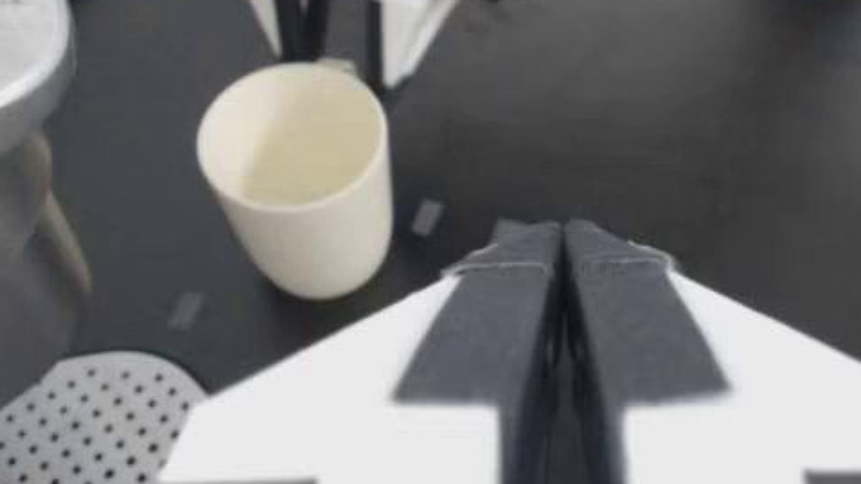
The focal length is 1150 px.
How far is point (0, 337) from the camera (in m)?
0.267
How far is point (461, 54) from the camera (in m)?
0.586
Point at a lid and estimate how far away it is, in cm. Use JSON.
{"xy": [20, 33], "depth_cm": 22.7}
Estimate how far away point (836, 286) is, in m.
0.513
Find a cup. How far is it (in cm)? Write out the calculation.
Position in the image: (295, 137)
Edge pixels: (257, 72), (366, 281)
Span in the image = sqrt((366 - 257)^2 + (281 - 72)^2) = 236 px
Real span ≈ 10.2 cm
Depth = focal length * real span / span in the image = 1150 * 10.2 / 236 = 49.7 cm
